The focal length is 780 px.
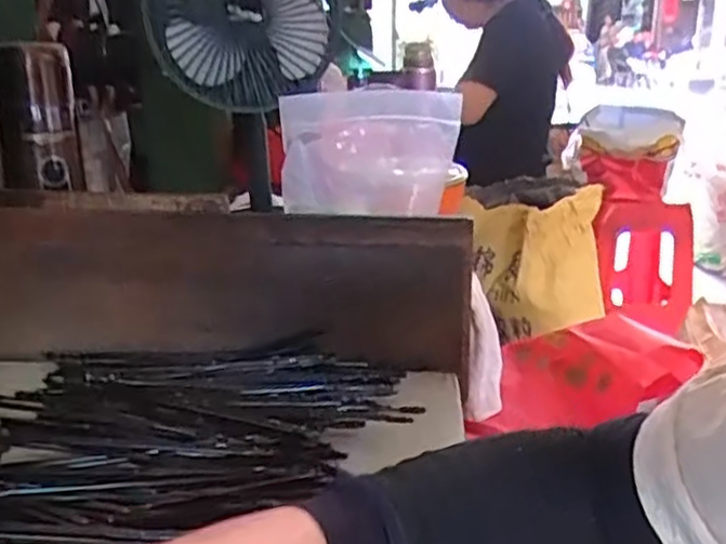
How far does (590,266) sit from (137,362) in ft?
4.111

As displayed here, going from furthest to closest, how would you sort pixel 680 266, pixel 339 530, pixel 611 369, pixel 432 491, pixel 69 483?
1. pixel 680 266
2. pixel 611 369
3. pixel 69 483
4. pixel 432 491
5. pixel 339 530

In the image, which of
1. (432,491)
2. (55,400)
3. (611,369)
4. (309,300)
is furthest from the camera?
(611,369)

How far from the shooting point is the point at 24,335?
2.059 ft

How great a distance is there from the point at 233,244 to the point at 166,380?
110 mm

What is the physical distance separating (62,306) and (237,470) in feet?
0.856

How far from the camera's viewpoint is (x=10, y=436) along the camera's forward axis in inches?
18.41

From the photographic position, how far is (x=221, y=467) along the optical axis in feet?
1.442

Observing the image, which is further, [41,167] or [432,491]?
[41,167]

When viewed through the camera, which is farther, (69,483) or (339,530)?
(69,483)

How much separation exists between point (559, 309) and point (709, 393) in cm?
135.7

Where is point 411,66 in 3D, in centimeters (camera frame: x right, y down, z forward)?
(9.3, -39.0, 148.3)

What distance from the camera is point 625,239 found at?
2.720m

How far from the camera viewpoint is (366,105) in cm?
60.8

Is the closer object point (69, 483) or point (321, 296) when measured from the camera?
point (69, 483)

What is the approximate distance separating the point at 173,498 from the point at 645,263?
8.638 feet

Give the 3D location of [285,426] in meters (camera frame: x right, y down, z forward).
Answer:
(-0.047, 0.093, 0.477)

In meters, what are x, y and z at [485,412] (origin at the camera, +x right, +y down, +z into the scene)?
(0.124, 0.142, 0.792)

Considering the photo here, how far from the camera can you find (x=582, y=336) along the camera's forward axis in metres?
0.932

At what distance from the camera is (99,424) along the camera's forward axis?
0.487m

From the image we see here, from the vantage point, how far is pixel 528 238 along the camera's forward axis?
62.59 inches

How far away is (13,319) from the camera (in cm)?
62.3

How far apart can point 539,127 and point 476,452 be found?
253.5cm
